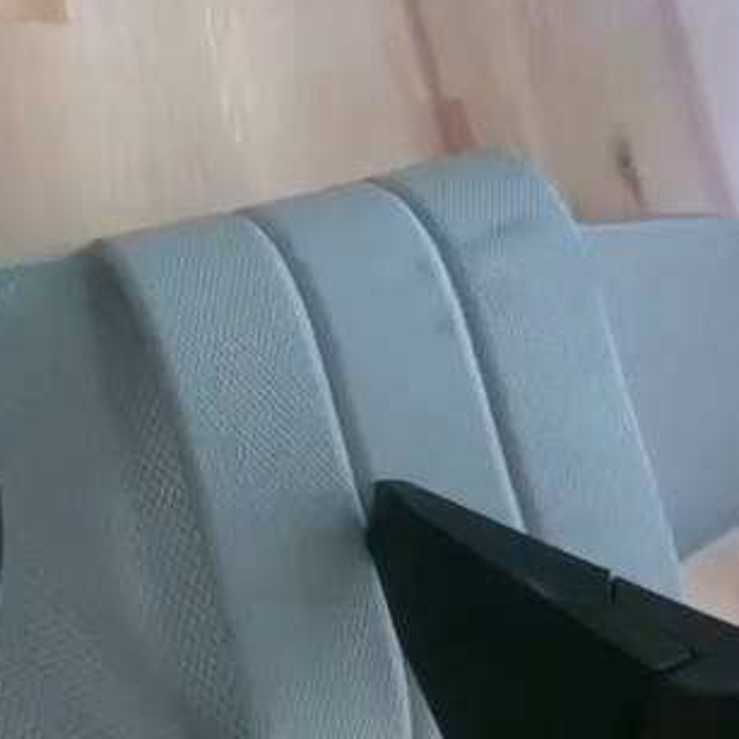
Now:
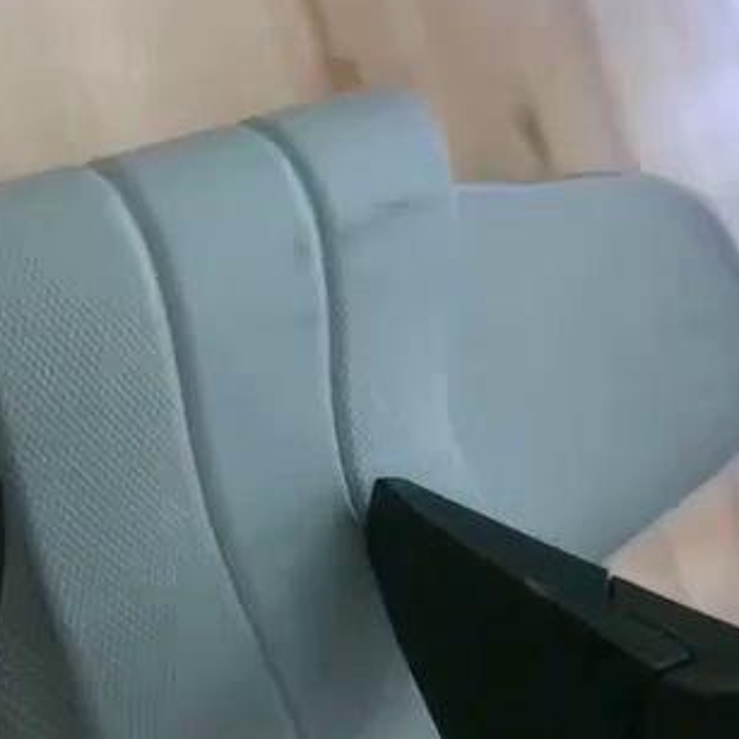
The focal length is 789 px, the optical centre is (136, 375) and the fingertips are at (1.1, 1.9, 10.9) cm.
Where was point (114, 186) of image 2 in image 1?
[264, 232]
